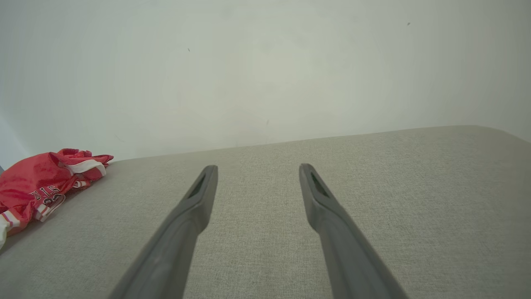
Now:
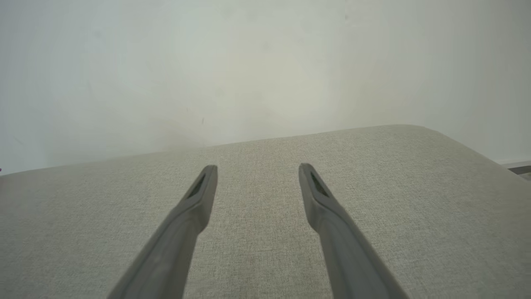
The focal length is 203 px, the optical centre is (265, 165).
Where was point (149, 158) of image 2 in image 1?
[234, 151]
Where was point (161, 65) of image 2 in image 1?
[238, 75]
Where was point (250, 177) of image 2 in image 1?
[326, 166]
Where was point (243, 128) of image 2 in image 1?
[303, 128]
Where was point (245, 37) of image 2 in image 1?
[311, 47]
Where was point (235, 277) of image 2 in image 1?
hidden
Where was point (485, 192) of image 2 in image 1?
out of view
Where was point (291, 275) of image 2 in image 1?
[374, 233]
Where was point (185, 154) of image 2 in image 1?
[263, 148]
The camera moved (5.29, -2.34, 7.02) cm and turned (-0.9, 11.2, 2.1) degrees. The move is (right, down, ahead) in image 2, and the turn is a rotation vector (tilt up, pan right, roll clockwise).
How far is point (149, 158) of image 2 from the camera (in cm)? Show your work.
Match in image 1: (234, 151)
Lens distortion: small
Corrected for the turn = (234, 151) rotated by (0.9, -11.2, -2.1) degrees = (191, 149)
Shift in x = 191 - 149 = 42 px
Pixels from centre = 191 - 265 = -74 px
Depth = (focal length * move right - pixels from centre * move ahead) / shift = (203 * 5.29 - (-74) * 7.02) / 42 = (1073.87 - (-519.48)) / 42 = 1593.35 / 42 = 37.9 cm
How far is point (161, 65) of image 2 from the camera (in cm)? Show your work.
Match in image 1: (238, 75)
Lens distortion: small
Corrected for the turn = (238, 75) rotated by (0.9, -11.2, -2.1) degrees = (192, 68)
Shift in x = 192 - 161 = 31 px
Pixels from centre = 192 - 265 = -73 px
Depth = (focal length * move right - pixels from centre * move ahead) / shift = (203 * 5.29 - (-73) * 7.02) / 31 = (1073.87 - (-512.46)) / 31 = 1586.33 / 31 = 51.2 cm
